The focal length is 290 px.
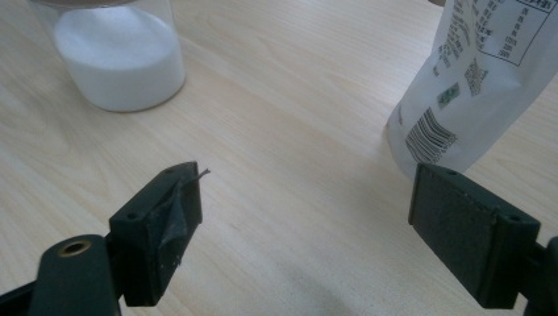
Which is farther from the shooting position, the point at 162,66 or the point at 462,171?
the point at 162,66

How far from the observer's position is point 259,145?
197mm

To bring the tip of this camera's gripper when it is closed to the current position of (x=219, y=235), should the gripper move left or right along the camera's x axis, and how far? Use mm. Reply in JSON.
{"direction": "left", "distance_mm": 41}

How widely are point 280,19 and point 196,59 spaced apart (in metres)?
0.116

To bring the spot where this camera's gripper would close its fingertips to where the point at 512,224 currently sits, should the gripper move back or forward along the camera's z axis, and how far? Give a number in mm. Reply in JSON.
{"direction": "back", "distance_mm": 47}

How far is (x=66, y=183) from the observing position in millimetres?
173

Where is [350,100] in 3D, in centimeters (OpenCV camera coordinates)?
(5.9, -4.7, 23.2)

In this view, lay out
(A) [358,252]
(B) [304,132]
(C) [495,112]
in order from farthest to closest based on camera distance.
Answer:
(B) [304,132]
(A) [358,252]
(C) [495,112]

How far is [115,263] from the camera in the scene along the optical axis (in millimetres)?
62

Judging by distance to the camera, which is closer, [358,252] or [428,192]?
[428,192]

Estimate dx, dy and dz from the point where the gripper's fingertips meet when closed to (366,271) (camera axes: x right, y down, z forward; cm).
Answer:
(3.6, 4.9, 3.2)

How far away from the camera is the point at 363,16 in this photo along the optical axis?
328mm

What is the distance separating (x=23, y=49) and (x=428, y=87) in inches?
13.33

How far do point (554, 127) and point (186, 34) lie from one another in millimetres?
334

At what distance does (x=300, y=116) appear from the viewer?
0.715 feet

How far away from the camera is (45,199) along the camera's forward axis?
166 mm

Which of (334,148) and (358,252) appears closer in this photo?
(358,252)

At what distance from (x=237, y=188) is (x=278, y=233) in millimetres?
38

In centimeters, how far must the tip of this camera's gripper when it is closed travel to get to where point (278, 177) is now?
6.9

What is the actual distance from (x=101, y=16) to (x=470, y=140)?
0.210 metres

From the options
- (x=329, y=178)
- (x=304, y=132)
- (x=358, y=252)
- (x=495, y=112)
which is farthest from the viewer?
(x=304, y=132)

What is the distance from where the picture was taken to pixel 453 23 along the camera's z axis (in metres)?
0.164

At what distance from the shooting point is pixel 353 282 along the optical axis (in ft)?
0.463

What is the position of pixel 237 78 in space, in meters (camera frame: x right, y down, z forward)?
(-0.034, -0.069, 0.244)

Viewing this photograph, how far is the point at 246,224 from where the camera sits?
0.159 m

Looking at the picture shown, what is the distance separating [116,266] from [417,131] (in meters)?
0.163

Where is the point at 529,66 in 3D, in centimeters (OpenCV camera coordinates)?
(9.8, -3.6, 11.0)
